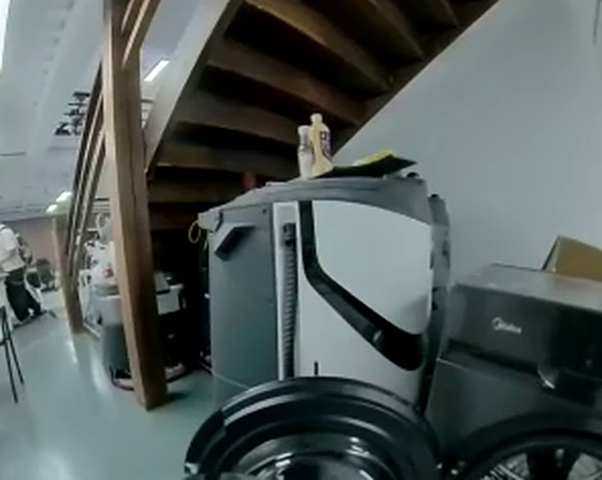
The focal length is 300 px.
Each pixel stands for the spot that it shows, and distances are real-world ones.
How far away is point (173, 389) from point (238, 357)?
0.980m

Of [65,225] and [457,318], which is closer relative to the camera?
[457,318]

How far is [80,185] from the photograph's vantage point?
6.548 ft

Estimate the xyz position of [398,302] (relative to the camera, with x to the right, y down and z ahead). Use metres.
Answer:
(0.252, 0.151, 0.793)

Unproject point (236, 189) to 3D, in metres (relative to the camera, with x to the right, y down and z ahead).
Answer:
(-0.416, -0.345, 2.059)

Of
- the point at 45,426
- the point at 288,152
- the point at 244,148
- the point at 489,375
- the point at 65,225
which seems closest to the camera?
the point at 489,375

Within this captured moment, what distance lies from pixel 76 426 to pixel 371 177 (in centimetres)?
174.6

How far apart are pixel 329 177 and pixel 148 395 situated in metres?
1.407

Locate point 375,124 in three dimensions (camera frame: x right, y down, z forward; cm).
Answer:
(47.6, -72.1, 201.0)

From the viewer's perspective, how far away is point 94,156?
1.726 metres

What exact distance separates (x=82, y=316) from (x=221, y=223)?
266.2cm

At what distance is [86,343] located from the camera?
2224mm

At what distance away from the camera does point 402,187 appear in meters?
0.859

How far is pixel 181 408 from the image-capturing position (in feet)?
4.537

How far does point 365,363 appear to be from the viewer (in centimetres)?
77.2

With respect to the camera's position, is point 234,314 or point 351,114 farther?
point 351,114

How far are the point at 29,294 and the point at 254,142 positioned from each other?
136.27 inches

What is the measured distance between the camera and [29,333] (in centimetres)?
243.7

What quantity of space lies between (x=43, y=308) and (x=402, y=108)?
174.34 inches

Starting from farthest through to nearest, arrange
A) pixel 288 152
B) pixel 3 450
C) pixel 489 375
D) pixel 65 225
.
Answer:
pixel 65 225
pixel 288 152
pixel 3 450
pixel 489 375

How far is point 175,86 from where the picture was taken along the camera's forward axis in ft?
4.073

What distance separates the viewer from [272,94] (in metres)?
1.564

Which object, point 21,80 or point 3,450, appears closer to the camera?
point 3,450
